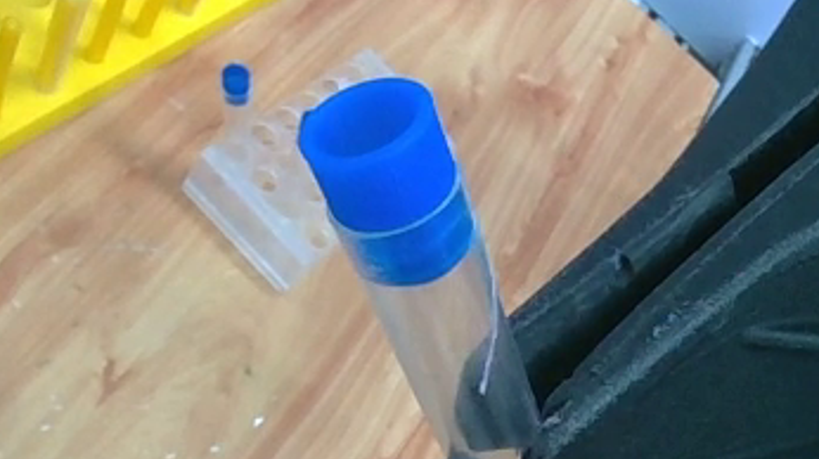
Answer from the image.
Turn the picture a quarter turn counterclockwise: would the blue cap near column 372, row 138 be above or below the blue lid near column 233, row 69?
above
Coming at the blue lid from the same side as the blue cap near column 372, row 138: is that the right or left in the camera image?
right
